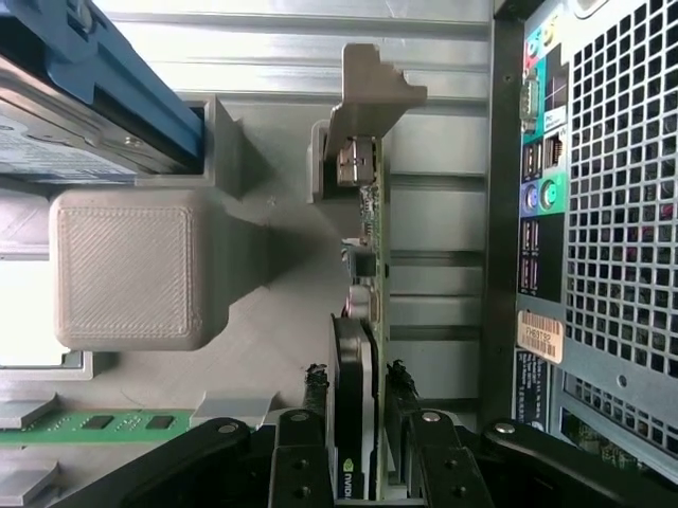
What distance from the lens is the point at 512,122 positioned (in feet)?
0.654

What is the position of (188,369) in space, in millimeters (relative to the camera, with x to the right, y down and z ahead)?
(-77, 57, 213)

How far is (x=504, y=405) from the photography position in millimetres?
207

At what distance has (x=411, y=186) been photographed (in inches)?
8.59

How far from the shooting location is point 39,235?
205mm

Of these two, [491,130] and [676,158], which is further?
[491,130]

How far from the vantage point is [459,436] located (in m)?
0.100

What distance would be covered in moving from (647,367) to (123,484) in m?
0.139

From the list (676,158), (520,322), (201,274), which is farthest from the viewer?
(520,322)

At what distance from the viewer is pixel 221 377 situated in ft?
0.702

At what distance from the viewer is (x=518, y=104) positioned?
0.199 meters

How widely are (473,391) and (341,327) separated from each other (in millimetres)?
110

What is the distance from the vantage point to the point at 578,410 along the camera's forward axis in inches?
7.08

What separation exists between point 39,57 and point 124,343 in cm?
5.6

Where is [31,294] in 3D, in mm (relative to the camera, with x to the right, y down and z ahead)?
(-143, 17, 193)

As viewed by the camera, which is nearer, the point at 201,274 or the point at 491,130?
the point at 201,274

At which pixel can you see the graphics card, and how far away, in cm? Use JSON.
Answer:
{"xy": [352, 339], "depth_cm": 14.4}

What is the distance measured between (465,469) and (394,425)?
0.043 meters
